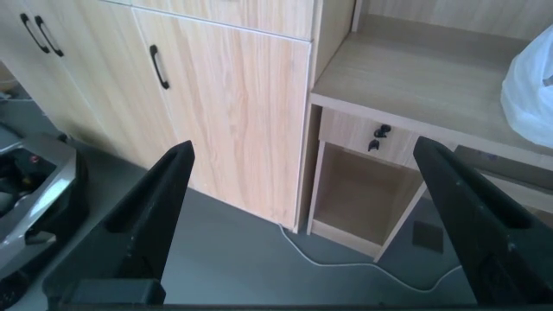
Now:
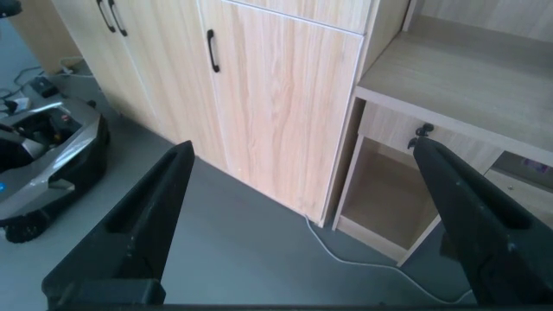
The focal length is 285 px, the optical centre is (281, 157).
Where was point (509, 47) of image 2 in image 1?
[452, 40]
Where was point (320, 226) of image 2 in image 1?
[295, 232]
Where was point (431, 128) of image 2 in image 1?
[388, 129]
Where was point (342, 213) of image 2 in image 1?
[315, 217]
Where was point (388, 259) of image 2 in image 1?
[365, 256]
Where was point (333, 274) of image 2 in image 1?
[313, 279]
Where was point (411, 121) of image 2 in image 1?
[369, 123]
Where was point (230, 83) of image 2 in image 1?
[182, 99]
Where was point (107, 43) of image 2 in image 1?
[42, 65]
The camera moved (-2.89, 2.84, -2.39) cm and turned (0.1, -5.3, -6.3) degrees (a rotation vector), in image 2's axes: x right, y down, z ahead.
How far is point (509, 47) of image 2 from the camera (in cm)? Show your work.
In image 1: (452, 40)
Lens distortion: small
Without the rotation = (452, 40) rotated by (-0.1, 5.3, 6.3) degrees = (503, 55)
Shift in y = 55 - 47 = 8 px, too small to triangulate
Estimated depth ~ 67.7 cm
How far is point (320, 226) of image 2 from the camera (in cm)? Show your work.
In image 1: (295, 232)
Lens distortion: small
Without the rotation = (295, 232) rotated by (-0.1, 5.3, 6.3) degrees = (313, 236)
Shift in y = 236 - 226 = 10 px
Pixels from centre = 236 - 157 = 79 px
Depth = (focal length * move down - pixels from centre * move ahead) / shift = (285 * 2.84 - 79 * (-2.39)) / 10 = (809.4 - (-188.81)) / 10 = 998.21 / 10 = 99.8 cm
